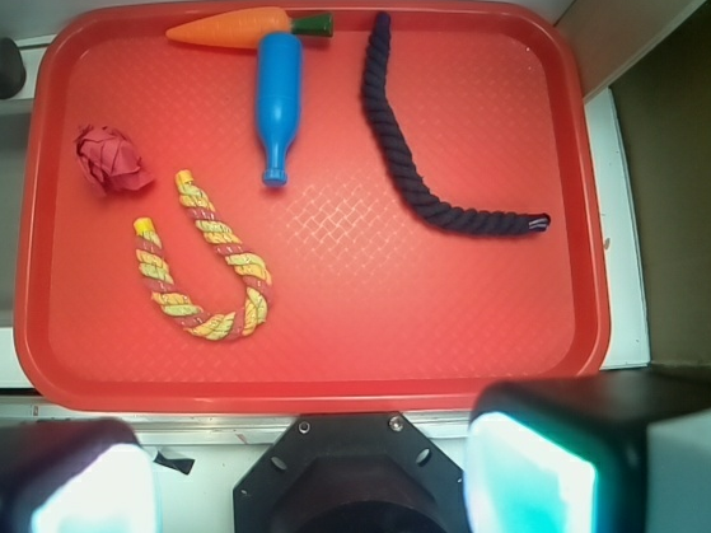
If you measured straight from the surface at (188, 185) to the surface at (29, 15) with a ruler, what would you get? Roughly is fine.
Approx. 19 centimeters
Range to the surface at (337, 436)? Roughly is fine.
Approx. 26 centimeters
distance from camera to the surface at (205, 514)? Roughly is fine.
Approx. 27 centimeters
How far apart are the surface at (68, 288) and the surface at (57, 211) in real space, point to point? Roughly is fine.
Approx. 6 centimeters
What's the distance from my viewpoint to the surface at (188, 185)? Roughly is fine.
Approx. 29 centimeters
